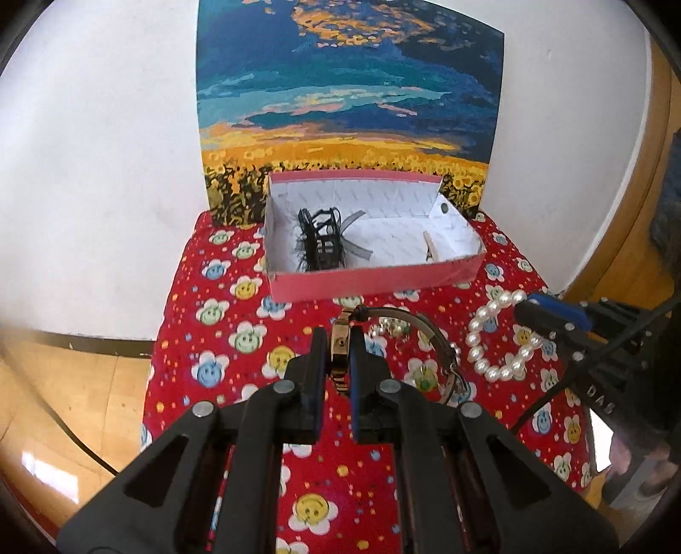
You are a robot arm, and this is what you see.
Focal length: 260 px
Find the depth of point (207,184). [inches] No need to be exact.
14 inches

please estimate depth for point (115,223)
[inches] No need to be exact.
16 inches

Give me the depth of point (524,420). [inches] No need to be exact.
7 inches

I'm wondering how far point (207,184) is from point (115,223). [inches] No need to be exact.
11 inches

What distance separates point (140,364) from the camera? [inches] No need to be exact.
28 inches

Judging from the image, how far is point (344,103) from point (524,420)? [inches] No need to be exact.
18 inches

